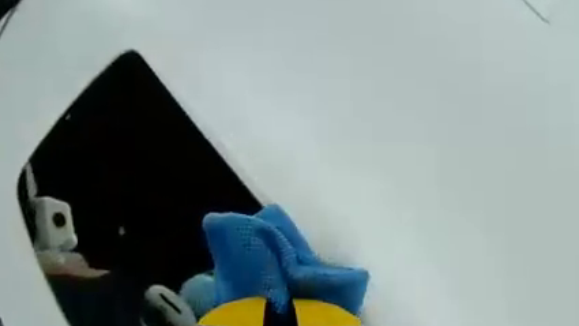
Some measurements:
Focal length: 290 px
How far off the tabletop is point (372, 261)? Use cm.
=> 0.0 cm
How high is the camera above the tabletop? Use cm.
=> 14.6 cm
